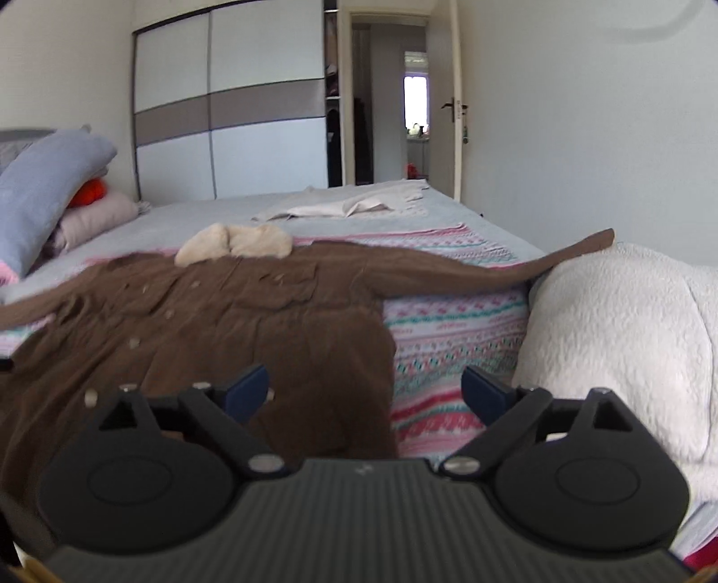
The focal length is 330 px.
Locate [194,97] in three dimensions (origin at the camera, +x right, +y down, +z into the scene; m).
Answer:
(-1.246, -1.443, 1.921)

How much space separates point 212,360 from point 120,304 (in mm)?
314

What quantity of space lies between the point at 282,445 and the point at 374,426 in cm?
6.7

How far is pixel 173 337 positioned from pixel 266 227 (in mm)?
406

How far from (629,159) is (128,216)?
2090 mm

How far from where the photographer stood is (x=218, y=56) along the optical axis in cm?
180.3

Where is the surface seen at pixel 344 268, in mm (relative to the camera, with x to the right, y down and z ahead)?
(-30, -39, 518)

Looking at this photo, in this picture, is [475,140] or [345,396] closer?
[345,396]

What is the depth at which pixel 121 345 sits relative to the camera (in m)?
0.328

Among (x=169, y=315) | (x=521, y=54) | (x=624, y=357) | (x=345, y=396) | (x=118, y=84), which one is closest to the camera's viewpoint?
(x=624, y=357)

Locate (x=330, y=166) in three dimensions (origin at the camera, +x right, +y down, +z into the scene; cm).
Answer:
(-24.0, -89.9, 223.7)

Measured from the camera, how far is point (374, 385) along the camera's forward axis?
0.260 m

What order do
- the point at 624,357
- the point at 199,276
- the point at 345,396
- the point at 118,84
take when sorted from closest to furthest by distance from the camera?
the point at 624,357
the point at 345,396
the point at 199,276
the point at 118,84

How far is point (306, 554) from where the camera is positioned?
3.7 centimetres

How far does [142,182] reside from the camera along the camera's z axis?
7.084 feet

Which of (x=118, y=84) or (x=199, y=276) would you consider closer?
(x=199, y=276)

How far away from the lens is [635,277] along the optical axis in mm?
202

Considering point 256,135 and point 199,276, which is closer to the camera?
point 199,276

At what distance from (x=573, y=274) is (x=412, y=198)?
935 millimetres

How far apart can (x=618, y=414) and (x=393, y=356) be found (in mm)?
250

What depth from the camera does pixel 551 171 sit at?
1.286 metres

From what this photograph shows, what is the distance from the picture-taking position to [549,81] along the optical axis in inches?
43.36

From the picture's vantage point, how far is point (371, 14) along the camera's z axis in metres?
2.112
